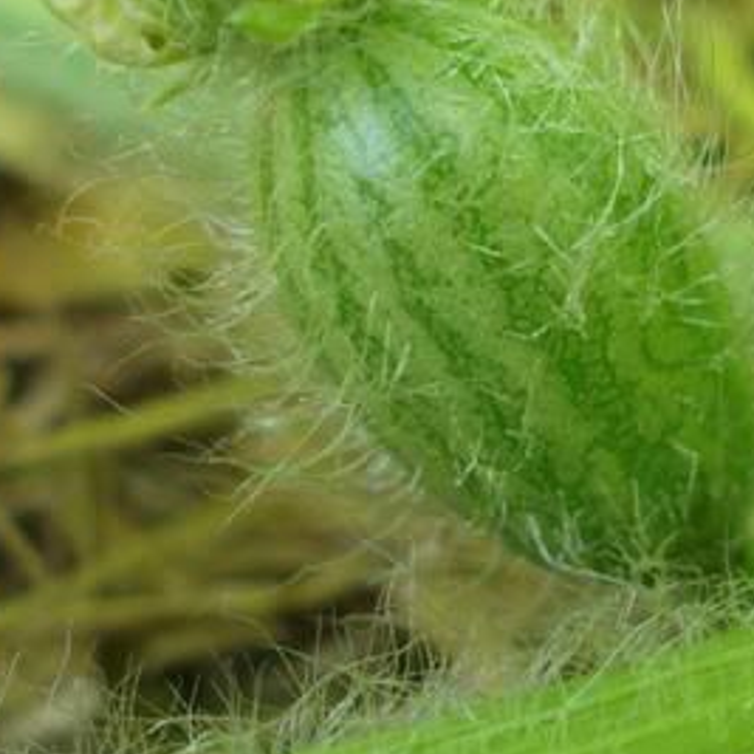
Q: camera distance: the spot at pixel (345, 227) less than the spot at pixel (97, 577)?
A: yes
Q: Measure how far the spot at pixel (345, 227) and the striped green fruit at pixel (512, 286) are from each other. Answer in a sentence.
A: The real-world distance between the spot at pixel (345, 227) and the striped green fruit at pixel (512, 286) is approximately 0.7 centimeters.
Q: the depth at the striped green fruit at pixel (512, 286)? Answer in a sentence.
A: Looking through the camera, the striped green fruit at pixel (512, 286) is about 13.0 centimeters away.
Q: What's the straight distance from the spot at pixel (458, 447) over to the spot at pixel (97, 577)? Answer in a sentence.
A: The actual distance between the spot at pixel (458, 447) and the spot at pixel (97, 577) is close to 4.6 centimeters.
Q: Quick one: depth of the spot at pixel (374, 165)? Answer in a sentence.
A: The spot at pixel (374, 165) has a depth from the camera of 12.8 centimeters.
